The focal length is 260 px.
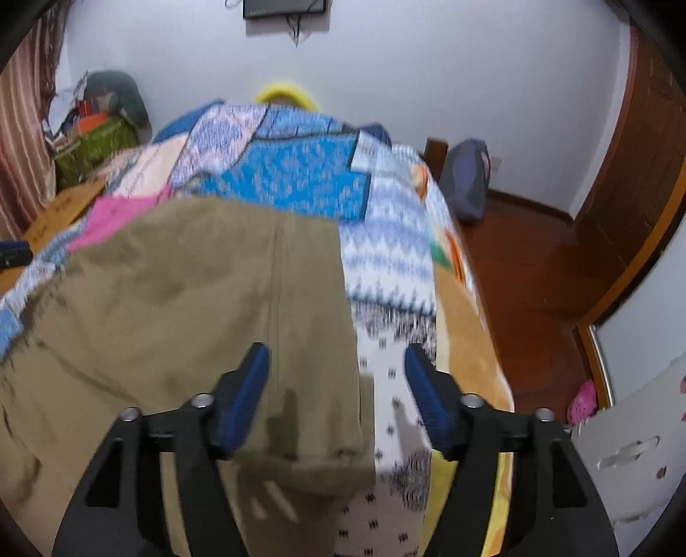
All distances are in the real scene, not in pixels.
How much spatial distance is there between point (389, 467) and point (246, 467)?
9.6cm

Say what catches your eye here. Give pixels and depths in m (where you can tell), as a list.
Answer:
- pants (180,300): 0.188 m
- brown door (635,180)

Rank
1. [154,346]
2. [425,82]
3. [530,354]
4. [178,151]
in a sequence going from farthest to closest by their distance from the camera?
[425,82]
[530,354]
[178,151]
[154,346]

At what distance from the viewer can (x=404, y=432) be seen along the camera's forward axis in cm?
16.8

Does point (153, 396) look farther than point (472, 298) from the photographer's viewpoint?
No

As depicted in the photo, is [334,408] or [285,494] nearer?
[285,494]

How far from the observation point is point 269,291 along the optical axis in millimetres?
208

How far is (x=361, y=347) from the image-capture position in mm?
218

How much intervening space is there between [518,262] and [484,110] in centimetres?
87.5

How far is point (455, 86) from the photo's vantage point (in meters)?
1.007

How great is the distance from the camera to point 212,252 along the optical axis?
8.80 inches

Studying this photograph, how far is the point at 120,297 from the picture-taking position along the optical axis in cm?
17.0

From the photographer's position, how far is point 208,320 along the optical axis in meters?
0.182

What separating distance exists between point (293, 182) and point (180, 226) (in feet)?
0.653

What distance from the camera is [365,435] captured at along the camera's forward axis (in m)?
0.162

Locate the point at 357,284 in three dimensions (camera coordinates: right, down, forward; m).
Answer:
(0.022, -0.001, 0.255)

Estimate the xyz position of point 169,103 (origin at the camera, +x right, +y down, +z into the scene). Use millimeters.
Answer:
(-996, -1091, 1077)

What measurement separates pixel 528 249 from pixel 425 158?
3.066ft
